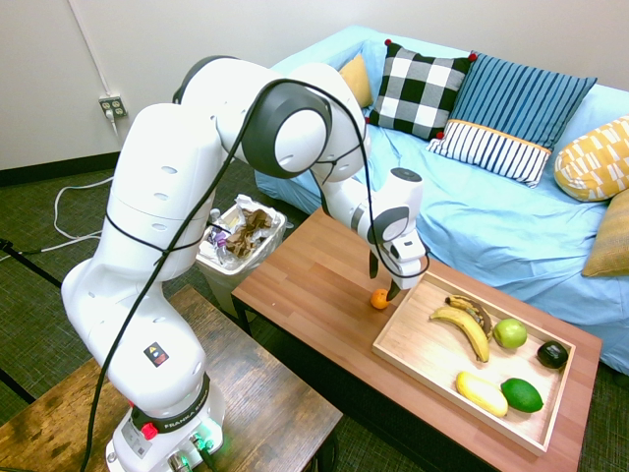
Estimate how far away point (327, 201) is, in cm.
84.4
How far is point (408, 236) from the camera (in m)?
0.893
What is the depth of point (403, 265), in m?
0.881
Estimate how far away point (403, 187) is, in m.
0.805
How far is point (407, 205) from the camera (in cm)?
82.1
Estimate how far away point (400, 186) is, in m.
0.805
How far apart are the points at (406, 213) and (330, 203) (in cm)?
15.8
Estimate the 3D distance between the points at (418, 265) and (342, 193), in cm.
24.2
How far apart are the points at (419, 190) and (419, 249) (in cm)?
13.8
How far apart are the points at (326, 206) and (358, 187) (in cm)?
8.0
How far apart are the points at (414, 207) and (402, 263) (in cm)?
12.7
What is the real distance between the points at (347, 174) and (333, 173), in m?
0.022
